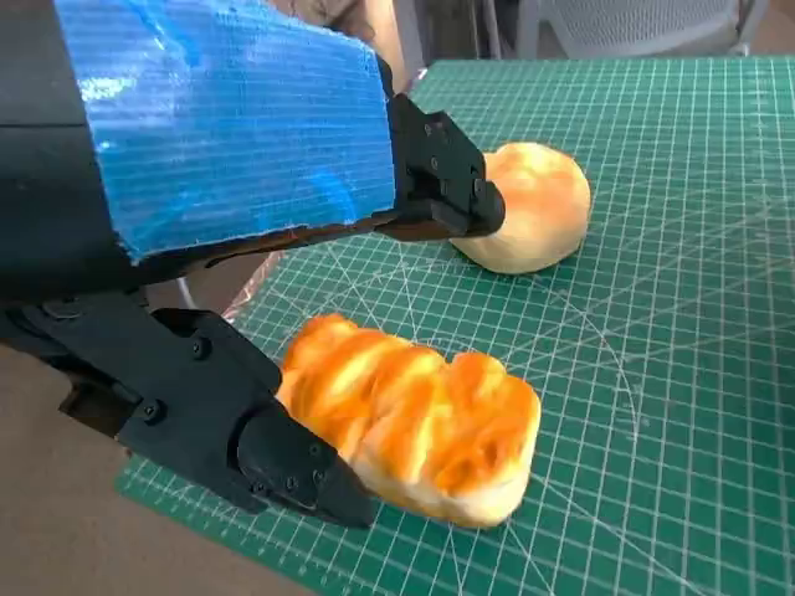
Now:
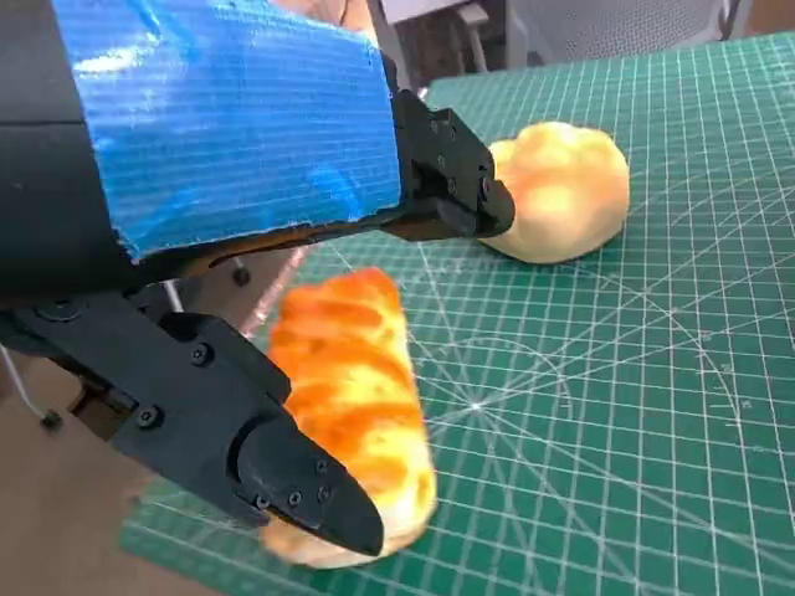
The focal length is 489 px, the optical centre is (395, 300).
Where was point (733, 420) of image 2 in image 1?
[632, 434]
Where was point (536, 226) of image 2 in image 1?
[499, 241]
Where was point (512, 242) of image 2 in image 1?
[478, 252]
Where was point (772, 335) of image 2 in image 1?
[680, 364]
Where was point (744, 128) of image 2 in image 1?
[708, 157]
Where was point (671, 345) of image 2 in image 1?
[597, 363]
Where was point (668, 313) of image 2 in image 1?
[601, 333]
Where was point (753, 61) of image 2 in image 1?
[734, 84]
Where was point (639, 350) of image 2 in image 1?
[570, 365]
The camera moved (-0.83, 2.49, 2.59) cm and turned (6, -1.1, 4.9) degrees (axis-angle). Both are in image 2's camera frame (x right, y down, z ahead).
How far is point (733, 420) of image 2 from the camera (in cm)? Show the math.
In image 1: (632, 434)
Lens distortion: small
Corrected for the turn = (632, 434) rotated by (-6, 1.1, -4.9) degrees = (665, 470)
Shift in x = 665 - 733 = -68 px
Pixels from centre = 665 - 395 = 270 px
Depth = (focal length × move right - pixels from centre × move ahead) / shift = (489 × (-0.83) - 270 × 2.59) / (-68) = (-405.87 - 699.3) / (-68) = -1105.17 / (-68) = 16.3 cm
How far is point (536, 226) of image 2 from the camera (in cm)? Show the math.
In image 1: (499, 241)
Lens distortion: small
Corrected for the turn = (499, 241) rotated by (-6, 1.1, -4.9) degrees = (505, 283)
Shift in y = 283 - 226 = 57 px
Pixels from centre = 283 - 300 = -17 px
Depth = (focal length × move down - pixels from centre × move ahead) / shift = (489 × 2.49 - (-17) × 2.59) / 57 = (1217.61 - (-44.03)) / 57 = 1261.64 / 57 = 22.1 cm
